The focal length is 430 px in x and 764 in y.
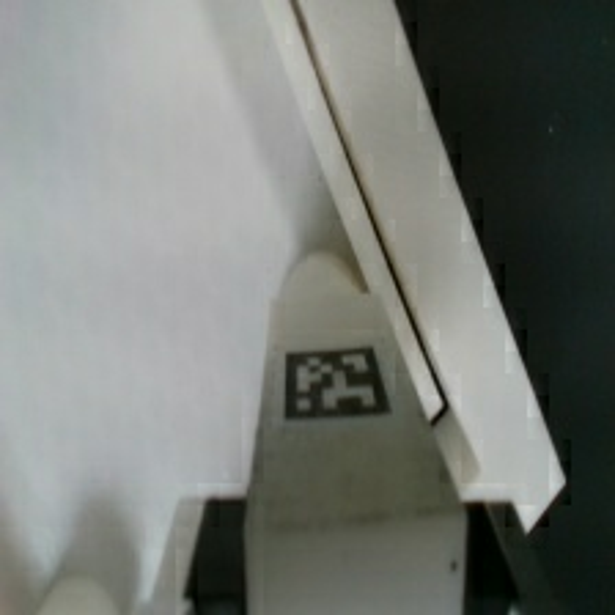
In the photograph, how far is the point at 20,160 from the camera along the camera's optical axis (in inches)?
5.71

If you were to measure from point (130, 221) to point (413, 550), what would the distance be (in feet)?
0.40

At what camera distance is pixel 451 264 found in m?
0.13

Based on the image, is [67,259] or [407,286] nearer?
[407,286]

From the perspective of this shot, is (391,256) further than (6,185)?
No

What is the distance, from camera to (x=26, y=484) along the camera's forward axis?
159mm

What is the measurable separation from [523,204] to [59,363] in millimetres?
166

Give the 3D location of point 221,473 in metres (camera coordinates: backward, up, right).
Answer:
(-0.160, -0.036, -0.034)

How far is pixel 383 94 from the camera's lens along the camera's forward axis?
0.391 ft

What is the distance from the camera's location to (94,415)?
0.514 ft

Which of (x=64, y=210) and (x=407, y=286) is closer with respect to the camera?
(x=407, y=286)

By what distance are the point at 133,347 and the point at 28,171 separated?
4.7cm

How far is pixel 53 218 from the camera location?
148 mm

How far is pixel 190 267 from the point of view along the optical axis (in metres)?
0.15

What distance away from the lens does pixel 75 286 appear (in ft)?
0.49

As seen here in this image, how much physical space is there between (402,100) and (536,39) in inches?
2.32

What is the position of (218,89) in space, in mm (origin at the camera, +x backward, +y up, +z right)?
(-143, 40, -31)

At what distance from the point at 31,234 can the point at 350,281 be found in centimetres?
10.9

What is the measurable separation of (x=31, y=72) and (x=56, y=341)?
5.1cm

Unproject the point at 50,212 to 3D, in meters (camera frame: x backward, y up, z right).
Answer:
(-0.147, 0.017, -0.088)

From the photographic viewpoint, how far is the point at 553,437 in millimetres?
164
